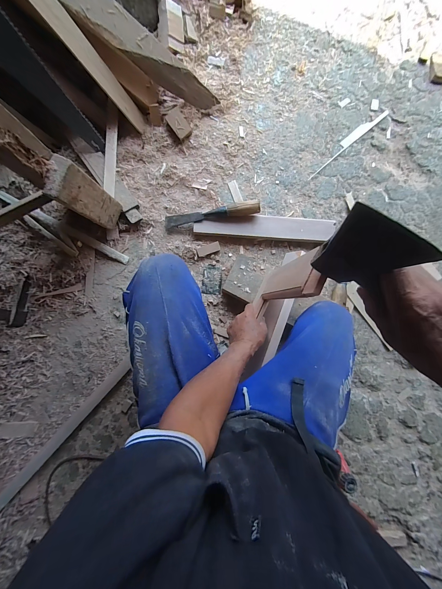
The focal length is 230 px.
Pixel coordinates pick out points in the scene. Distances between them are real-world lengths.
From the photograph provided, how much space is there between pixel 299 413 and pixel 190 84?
88.9 cm

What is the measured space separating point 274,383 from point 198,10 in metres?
1.100

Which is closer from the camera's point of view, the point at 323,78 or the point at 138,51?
the point at 138,51

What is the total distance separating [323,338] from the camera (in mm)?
509

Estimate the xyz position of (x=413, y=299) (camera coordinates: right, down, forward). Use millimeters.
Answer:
(181, 5, 220)

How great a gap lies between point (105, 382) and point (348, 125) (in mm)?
1105

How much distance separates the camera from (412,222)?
2.457 feet

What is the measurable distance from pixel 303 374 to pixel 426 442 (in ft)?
1.870

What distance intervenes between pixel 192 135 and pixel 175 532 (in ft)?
2.881

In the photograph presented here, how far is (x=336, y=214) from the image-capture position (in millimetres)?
748

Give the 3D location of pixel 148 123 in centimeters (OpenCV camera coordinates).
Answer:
(-22.4, -52.9, 72.5)

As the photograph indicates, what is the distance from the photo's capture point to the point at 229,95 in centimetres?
75.8

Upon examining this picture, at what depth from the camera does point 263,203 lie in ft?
2.427

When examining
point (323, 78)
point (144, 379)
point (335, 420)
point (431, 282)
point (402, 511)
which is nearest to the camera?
point (431, 282)

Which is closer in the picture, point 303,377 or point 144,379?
point 144,379

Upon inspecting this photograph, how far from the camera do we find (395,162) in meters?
0.775

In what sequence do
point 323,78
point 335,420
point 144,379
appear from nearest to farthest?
point 144,379, point 335,420, point 323,78

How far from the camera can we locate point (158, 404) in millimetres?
395

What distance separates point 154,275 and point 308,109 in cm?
78.3

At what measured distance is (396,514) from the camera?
26.71 inches

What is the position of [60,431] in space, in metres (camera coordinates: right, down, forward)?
(-0.439, 0.375, 0.642)

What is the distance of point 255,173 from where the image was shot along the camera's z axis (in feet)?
2.455

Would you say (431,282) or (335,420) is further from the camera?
(335,420)
